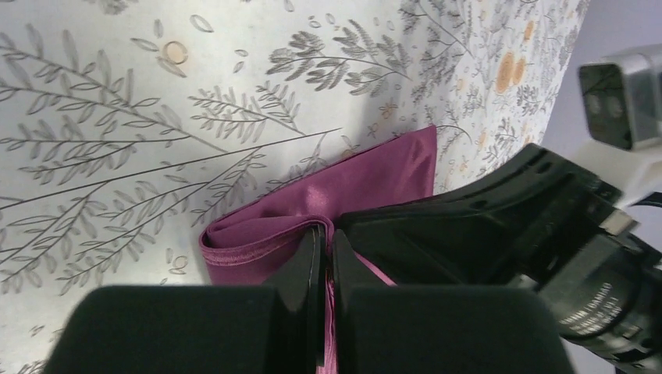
Give me the depth of the spot at (283, 248).
Answer: Around 14.5 centimetres
Is the spot at (308, 283) at less than 5 centimetres from the camera?
Answer: No
Along the viewing direction, how far away is the spot at (267, 36)?
Answer: Around 13.7 centimetres
Where along the depth axis is the spot at (563, 198), counting from the camera?
Answer: Around 14.7 centimetres
The spot at (215, 52) or the spot at (380, 29): which one is nearer the camera?
Answer: The spot at (215, 52)
I'm wondering how far the spot at (376, 289) is from the spot at (308, 283).
Answer: Around 5.3 centimetres
What's the distance from my viewpoint to the spot at (376, 289)?
Answer: Around 3.4 centimetres
